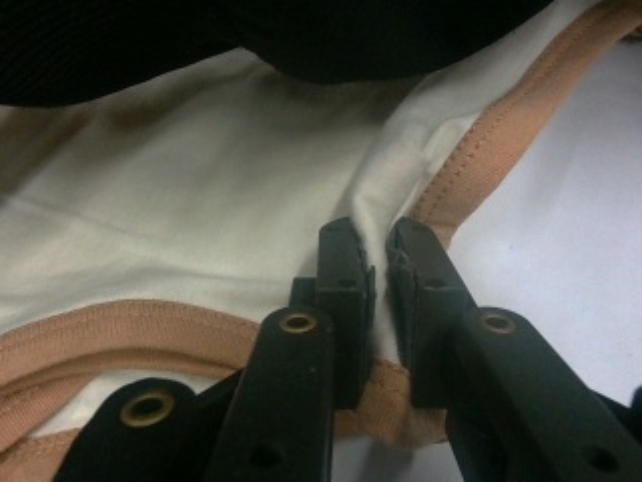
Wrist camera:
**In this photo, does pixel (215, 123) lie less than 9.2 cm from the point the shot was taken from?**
no

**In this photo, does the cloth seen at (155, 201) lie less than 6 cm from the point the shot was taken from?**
no

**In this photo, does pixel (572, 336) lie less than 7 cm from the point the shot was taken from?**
no

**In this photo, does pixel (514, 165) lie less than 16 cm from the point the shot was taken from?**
yes

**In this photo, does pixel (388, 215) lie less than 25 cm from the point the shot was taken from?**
yes

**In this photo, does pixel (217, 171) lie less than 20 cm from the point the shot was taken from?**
yes

